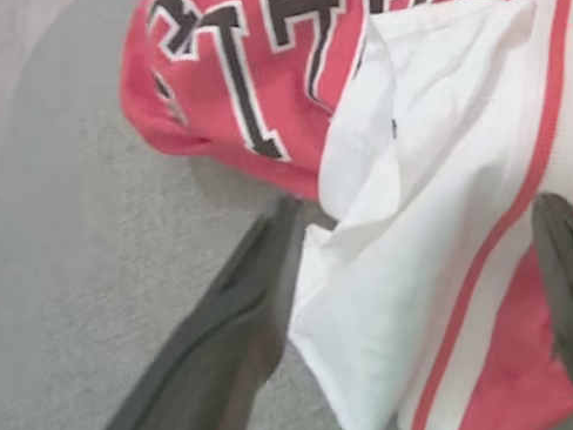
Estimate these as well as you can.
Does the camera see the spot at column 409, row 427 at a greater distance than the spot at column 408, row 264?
Yes.
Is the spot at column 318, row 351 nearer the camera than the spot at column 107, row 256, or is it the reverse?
The spot at column 318, row 351.
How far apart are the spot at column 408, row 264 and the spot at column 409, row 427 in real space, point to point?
0.05 m.
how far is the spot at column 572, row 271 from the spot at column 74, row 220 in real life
0.24 m.
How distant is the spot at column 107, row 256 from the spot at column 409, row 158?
0.16 m.
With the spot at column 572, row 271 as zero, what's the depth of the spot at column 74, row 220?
0.20 m.
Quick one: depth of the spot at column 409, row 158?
0.13 m.
